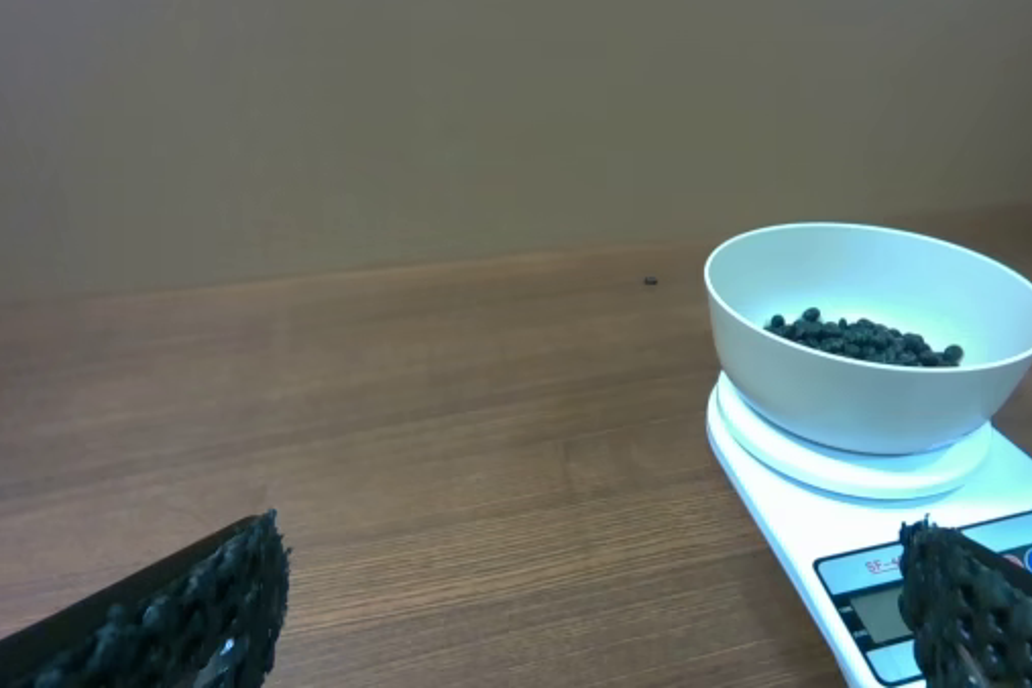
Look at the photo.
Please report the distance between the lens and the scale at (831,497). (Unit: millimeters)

309 mm

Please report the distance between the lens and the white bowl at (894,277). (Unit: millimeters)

394 mm

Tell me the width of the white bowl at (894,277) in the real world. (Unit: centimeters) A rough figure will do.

14 cm

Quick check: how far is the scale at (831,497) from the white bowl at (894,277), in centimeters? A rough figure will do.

15 cm

